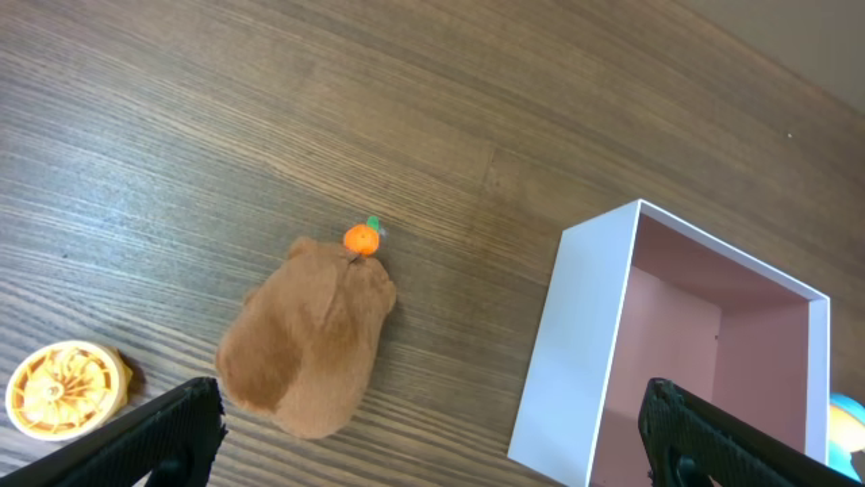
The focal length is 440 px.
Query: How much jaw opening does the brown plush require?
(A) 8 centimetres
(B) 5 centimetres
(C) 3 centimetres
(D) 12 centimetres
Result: A
